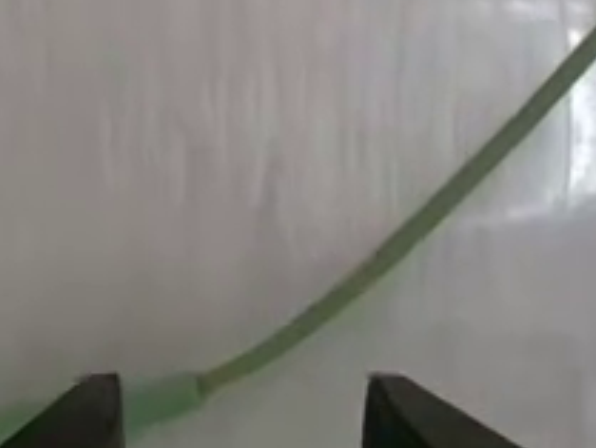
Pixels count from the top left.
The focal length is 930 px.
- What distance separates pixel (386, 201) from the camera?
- approximately 19.6 cm
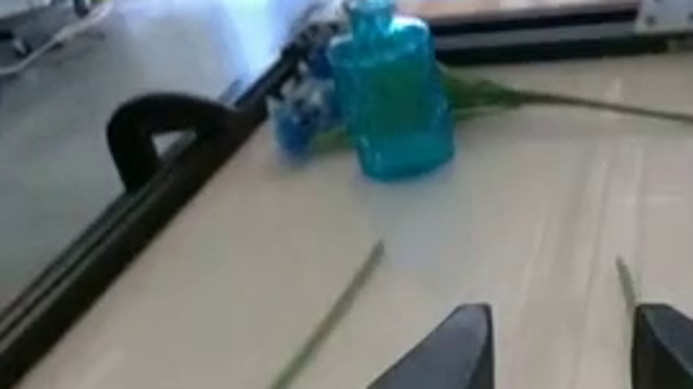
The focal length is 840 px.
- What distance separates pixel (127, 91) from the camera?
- approximately 345.6 cm
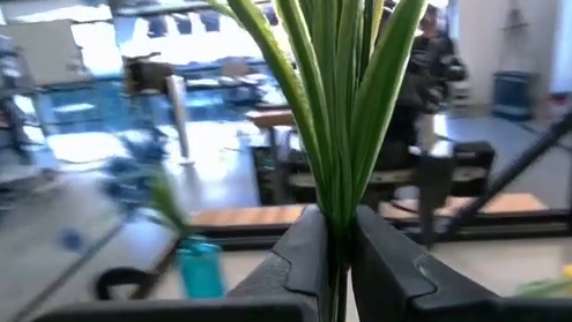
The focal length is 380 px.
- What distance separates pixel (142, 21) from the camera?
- approximately 401.5 cm
